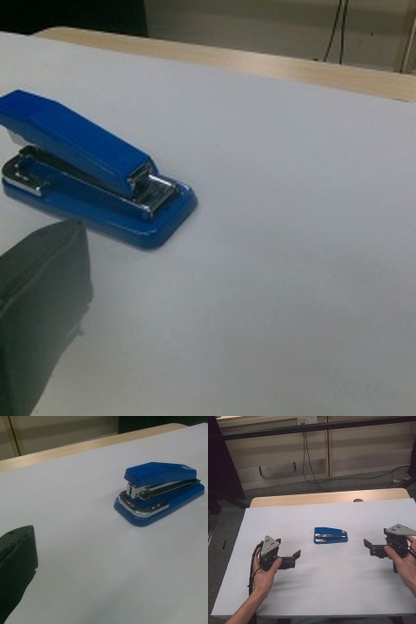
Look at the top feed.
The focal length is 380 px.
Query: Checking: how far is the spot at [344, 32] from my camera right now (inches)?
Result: About 49.3 inches.
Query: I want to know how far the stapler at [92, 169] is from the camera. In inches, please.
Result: Looks like 8.3 inches.
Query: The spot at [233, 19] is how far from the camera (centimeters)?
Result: The camera is 139.0 centimeters from the spot at [233, 19].
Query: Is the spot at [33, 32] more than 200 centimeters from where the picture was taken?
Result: no
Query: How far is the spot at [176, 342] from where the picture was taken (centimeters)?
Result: 16.9 centimeters or so.
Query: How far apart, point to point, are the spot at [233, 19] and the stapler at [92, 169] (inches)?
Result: Roughly 53.9 inches in a straight line.
